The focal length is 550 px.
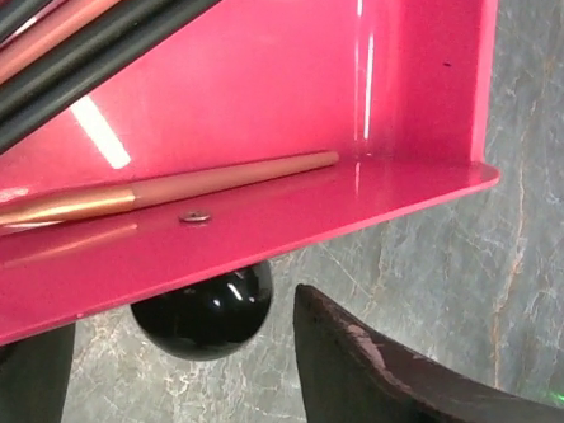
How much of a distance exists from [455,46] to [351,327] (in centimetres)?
8.3

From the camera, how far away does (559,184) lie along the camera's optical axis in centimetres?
45.1

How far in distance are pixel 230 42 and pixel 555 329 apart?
0.386 meters

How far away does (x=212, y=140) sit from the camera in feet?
0.419

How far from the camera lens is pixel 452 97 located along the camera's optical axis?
0.156m

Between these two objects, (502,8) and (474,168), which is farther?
(502,8)

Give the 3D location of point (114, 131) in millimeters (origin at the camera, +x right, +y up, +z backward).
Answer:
(-35, 17, -111)

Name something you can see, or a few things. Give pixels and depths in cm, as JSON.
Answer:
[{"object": "round glossy black knob", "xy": [202, 308], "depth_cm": 10.3}, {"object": "peach-pink stick", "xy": [61, 24], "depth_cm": 9.7}, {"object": "slim brown pencil", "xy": [150, 192], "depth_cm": 11.4}]

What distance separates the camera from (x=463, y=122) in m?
0.155

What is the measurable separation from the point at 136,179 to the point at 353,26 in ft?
0.251

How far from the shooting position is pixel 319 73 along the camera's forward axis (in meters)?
0.149

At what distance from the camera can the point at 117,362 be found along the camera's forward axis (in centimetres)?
21.1

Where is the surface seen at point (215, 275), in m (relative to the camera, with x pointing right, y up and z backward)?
(-0.012, -0.011, -0.094)

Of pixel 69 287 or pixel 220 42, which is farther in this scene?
pixel 220 42

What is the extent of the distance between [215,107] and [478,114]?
7.1 centimetres

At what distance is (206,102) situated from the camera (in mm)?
125

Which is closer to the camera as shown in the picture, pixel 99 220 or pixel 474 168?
pixel 99 220

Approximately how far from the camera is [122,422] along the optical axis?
210mm
